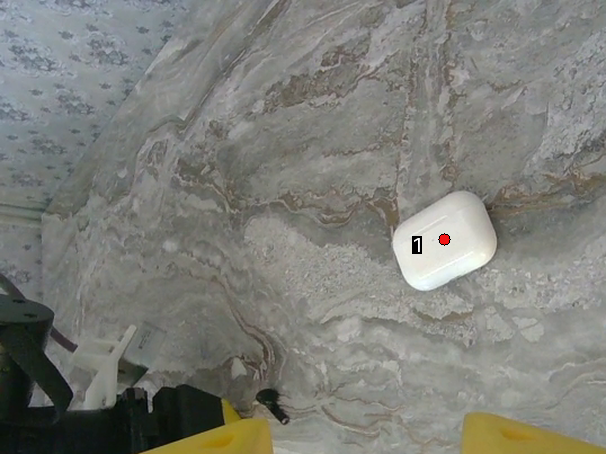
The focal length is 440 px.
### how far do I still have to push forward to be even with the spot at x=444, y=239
The along-axis distance from the fingertips to the spot at x=444, y=239 works out to 15.5 cm.

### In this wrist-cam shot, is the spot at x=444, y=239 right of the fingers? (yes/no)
yes

